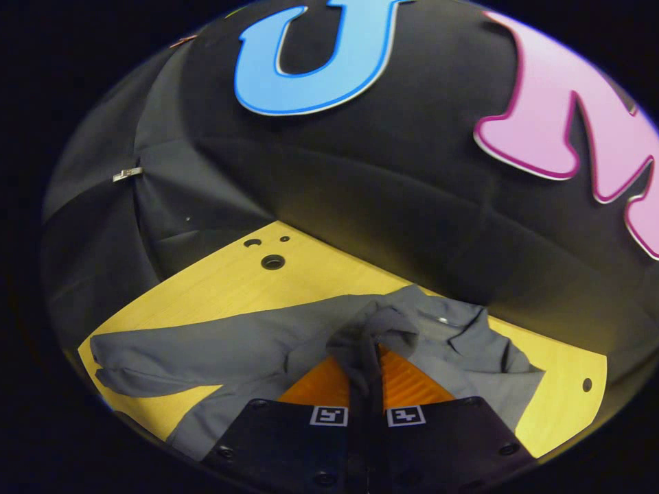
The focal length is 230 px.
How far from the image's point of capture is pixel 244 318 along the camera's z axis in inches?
13.55

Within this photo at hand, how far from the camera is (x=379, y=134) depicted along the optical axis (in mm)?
237

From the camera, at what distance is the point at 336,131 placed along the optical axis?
0.267 metres

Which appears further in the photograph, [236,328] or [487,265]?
[236,328]

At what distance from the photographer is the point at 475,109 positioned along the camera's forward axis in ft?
0.471

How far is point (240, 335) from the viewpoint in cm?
31.1

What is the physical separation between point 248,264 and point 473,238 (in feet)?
1.495

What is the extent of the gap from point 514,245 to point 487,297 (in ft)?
0.521

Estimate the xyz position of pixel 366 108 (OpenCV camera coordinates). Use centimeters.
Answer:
(3.7, -19.3, 21.7)

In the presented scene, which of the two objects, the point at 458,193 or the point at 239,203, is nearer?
the point at 458,193

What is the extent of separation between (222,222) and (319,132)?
483 mm

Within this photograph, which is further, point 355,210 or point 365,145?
point 355,210

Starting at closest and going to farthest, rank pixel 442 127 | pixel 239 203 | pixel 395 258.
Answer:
pixel 442 127
pixel 395 258
pixel 239 203

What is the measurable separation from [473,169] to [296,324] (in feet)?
1.166

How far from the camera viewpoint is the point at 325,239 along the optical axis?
0.523 meters

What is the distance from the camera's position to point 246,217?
2.039 ft

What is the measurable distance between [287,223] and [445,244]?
1.362 feet

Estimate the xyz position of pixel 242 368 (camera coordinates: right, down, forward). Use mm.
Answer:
(-133, 194, 257)

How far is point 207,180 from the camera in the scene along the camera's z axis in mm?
549

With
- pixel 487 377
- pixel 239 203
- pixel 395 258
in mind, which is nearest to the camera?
pixel 487 377

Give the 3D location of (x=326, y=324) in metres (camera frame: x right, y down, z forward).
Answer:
(-0.008, 0.142, 0.340)

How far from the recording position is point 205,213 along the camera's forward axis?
614mm

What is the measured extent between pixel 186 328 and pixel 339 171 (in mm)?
401
